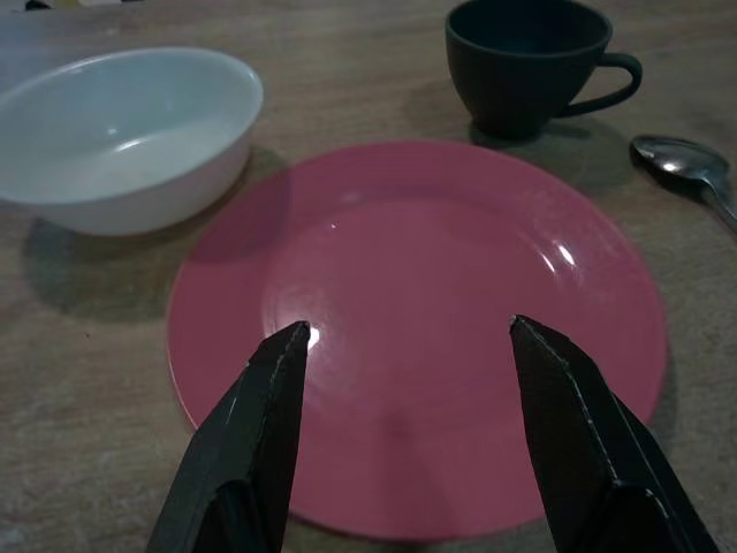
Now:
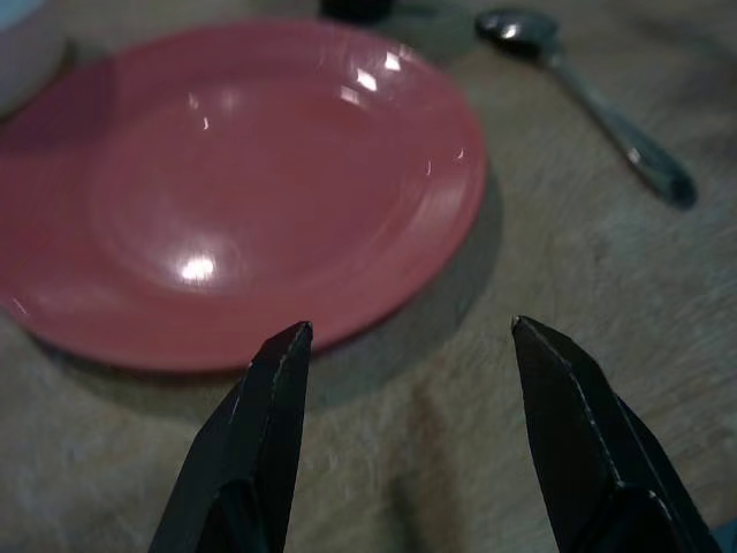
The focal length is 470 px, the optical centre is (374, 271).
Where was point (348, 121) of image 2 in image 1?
[505, 251]
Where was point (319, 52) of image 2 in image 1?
[478, 176]
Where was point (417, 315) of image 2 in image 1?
hidden
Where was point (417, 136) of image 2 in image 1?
[578, 276]
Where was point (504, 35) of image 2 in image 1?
[666, 167]
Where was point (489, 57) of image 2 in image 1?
[648, 186]
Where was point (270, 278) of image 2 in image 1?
[432, 419]
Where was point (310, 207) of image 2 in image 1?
[470, 344]
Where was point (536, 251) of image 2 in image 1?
[713, 425]
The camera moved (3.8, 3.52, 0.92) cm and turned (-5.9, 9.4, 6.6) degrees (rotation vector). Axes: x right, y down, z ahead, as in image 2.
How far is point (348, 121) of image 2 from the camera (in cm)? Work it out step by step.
Match in image 1: (505, 251)
Lens distortion: small
With the camera's turn undone = (505, 251) rotated by (5.9, -9.4, -6.6) degrees = (420, 193)
Disparity in x = 420 - 348 = 72 px
Pixels from centre = 420 - 374 = 46 px
Depth = (focal length × move right - pixels from centre × move ahead) / disparity = (470 × 3.8 - 46 × 0.92) / 72 = (1786 - 42.32) / 72 = 1743.68 / 72 = 24.2 cm
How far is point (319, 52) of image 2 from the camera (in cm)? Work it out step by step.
Match in image 1: (478, 176)
Lens distortion: small
With the camera's turn undone = (478, 176) rotated by (5.9, -9.4, -6.6) degrees = (387, 120)
Disparity in x = 387 - 319 = 68 px
Pixels from centre = 387 - 374 = 13 px
Depth = (focal length × move right - pixels from centre × move ahead) / disparity = (470 × 3.8 - 13 × 0.92) / 68 = (1786 - 11.96) / 68 = 1774.04 / 68 = 26.1 cm
